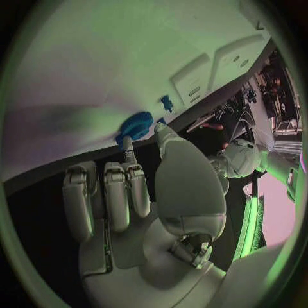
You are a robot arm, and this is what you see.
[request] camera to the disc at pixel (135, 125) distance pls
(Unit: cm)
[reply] 13.1 centimetres.
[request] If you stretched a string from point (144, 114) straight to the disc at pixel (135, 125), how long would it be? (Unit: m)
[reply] Around 0.020 metres, point to point.
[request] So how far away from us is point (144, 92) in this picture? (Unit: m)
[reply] 0.091 metres, roughly.
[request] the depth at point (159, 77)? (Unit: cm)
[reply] The depth is 7.8 centimetres.
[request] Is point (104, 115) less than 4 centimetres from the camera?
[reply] no
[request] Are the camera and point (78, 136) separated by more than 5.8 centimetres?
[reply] yes
